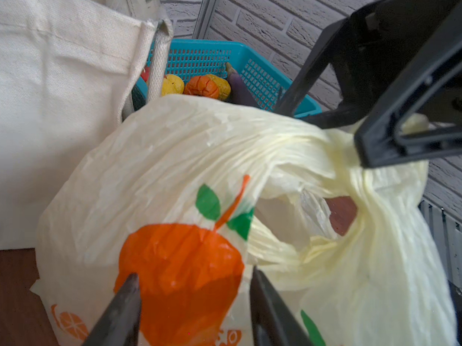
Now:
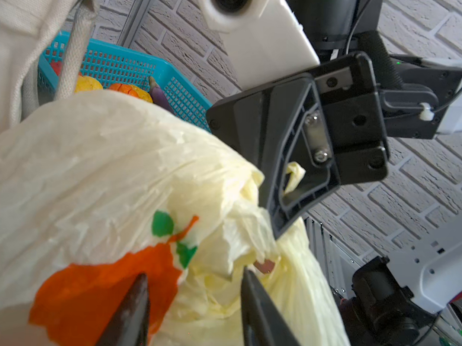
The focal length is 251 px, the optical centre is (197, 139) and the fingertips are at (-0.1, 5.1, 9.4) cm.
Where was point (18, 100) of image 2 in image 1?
[119, 124]
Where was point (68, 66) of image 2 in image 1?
[153, 80]
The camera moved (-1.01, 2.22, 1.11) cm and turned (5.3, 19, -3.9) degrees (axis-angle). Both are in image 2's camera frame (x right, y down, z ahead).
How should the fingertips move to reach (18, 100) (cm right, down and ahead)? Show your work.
In image 1: (119, 124)
Lens distortion: small
Without the rotation = (119, 124) rotated by (-5.3, -19, 3.9) degrees = (14, 137)
Parallax in y = 137 − 100 = 37 px
Pixels from centre = 137 − 139 = -2 px
Depth = (focal length × move down − pixels from centre × move ahead) / parallax = (251 × 2.22 − (-2) × 1.11) / 37 = (557.22 − (-2.22)) / 37 = 559.44 / 37 = 15.1 cm
Right of the camera = (x − centre x) × depth / focal length = (18 − 197) × 15.1 / 251 = -10.8 cm
Down from the camera = (y − centre y) × depth / focal length = (100 − 139) × 15.1 / 251 = -2.3 cm
Offset = (right, down, depth) − fingertips = (-10.8, -2.3, 15.1) − (-0.1, 5.1, 9.4) = (-10.7, -7.4, 5.7) cm
If I closed now, would that point be between the fingertips? no
